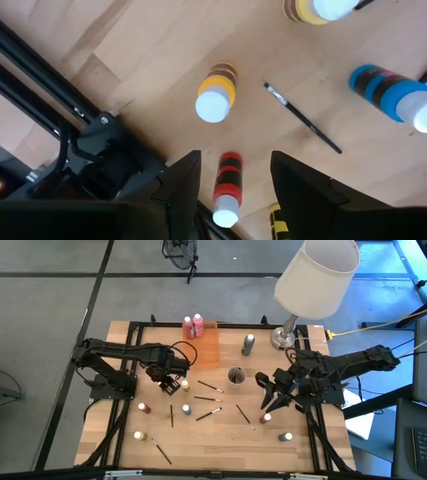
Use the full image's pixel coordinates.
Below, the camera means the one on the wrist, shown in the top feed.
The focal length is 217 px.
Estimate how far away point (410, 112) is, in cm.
15.8
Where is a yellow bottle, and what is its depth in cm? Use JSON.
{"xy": [215, 99], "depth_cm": 16.8}
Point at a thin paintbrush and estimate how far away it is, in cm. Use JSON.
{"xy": [303, 120], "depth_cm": 26.7}
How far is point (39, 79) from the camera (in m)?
0.266
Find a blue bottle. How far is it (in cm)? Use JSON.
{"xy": [394, 93], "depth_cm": 17.5}
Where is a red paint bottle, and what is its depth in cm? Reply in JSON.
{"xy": [227, 180], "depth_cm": 25.5}
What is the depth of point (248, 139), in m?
0.292
